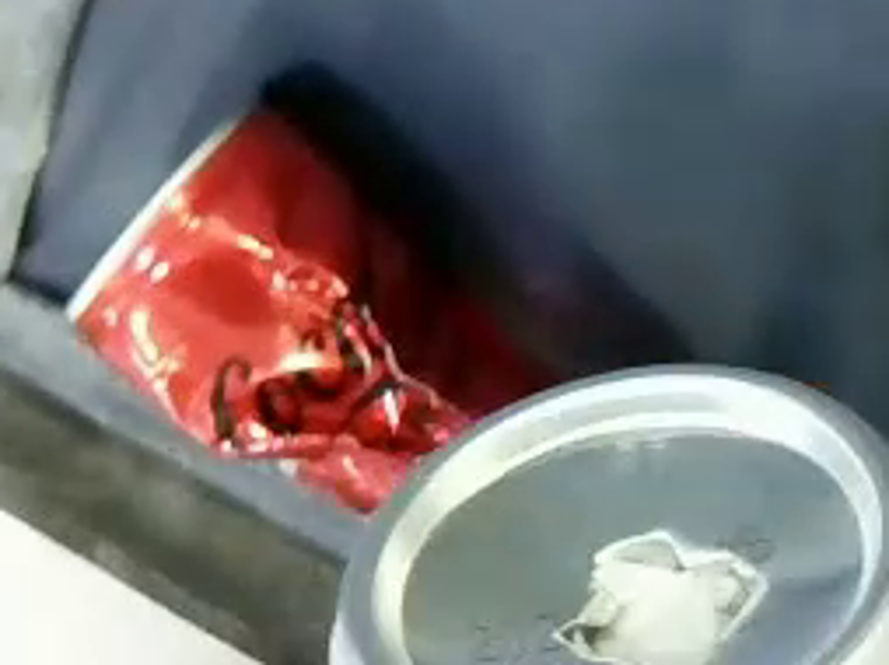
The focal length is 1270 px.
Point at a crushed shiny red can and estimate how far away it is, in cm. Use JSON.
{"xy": [285, 323], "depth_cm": 19.3}
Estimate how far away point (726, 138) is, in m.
0.208
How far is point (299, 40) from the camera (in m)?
0.208
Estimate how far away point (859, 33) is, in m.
0.193
